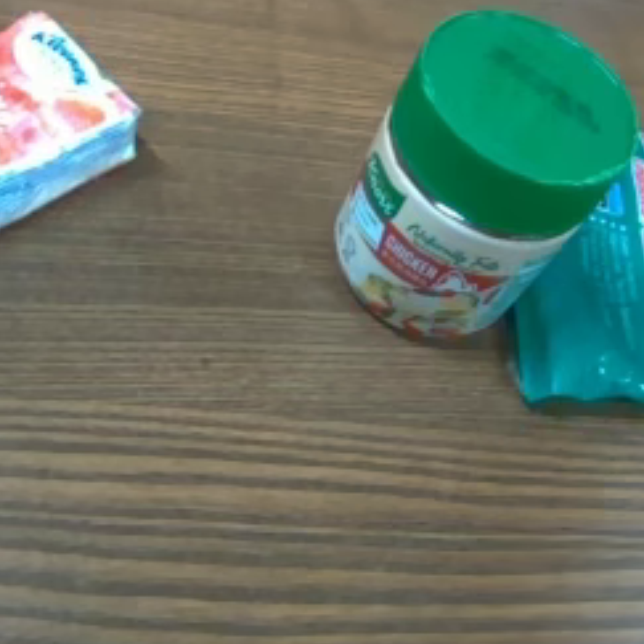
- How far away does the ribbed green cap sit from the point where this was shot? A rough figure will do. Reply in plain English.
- Around 23cm.
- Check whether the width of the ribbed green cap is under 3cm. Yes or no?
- No
